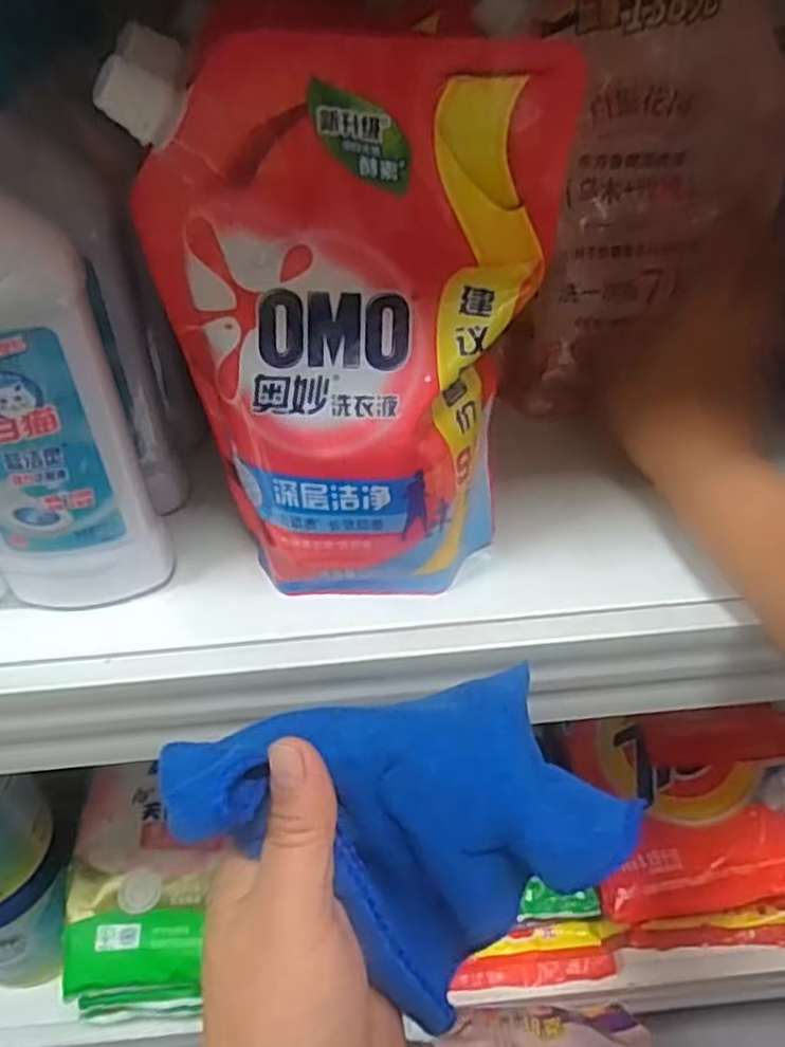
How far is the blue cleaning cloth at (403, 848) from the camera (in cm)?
28.0
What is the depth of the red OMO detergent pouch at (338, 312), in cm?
33.4
